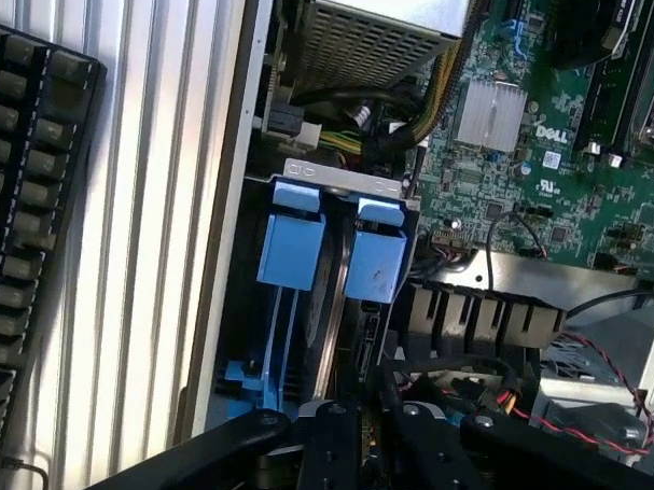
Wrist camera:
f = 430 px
Which of the two, the disk located at (369, 329) or the keyboard located at (31, 201), is further from the camera?
A: the keyboard B: the disk
=> A
From the camera, how far is the spot at (350, 213)?
A: 300 millimetres B: 178 millimetres
=> B
How far does the spot at (193, 66) lie from the point of view of this shot?
A: 142 millimetres B: 1228 millimetres C: 291 millimetres D: 598 millimetres
=> C
Nearer to camera: the spot at (278, 295), or the spot at (216, 437)?
A: the spot at (216, 437) B: the spot at (278, 295)
=> A
What is the depth value of the spot at (293, 111)?
A: 165 millimetres B: 78 millimetres C: 113 millimetres
=> A
